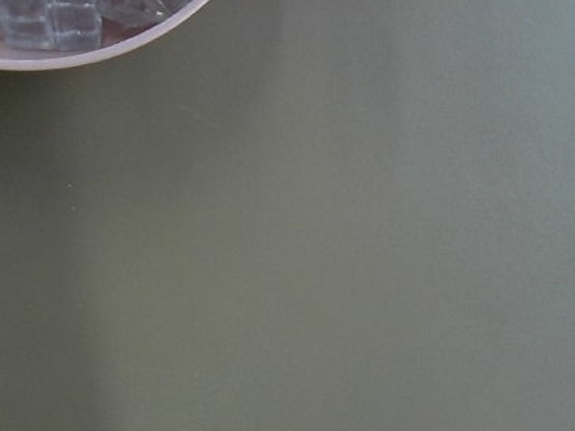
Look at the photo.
How much distance separates the camera from the spot at <160, 363>? Report lengths in centimeters. Reply in plain English. The range from the camera to the spot at <160, 363> is 33.4 centimeters.
Roughly how far is the spot at <363, 201> from the spot at <215, 405> in the actual scene? Report lengths in centimeters. Reply in plain English. The segment joining the spot at <363, 201> and the spot at <215, 405> has a length of 13.7 centimeters.
For this image, determine the depth of the spot at <363, 201>. Report lengths in centimeters. Reply in plain English. Judging by eye, the spot at <363, 201> is 34.0 centimeters from the camera.
At what distance from the camera does the spot at <215, 405> appear? Report lengths in centimeters. Reply in plain English. The camera sees the spot at <215, 405> at a depth of 34.0 centimeters.
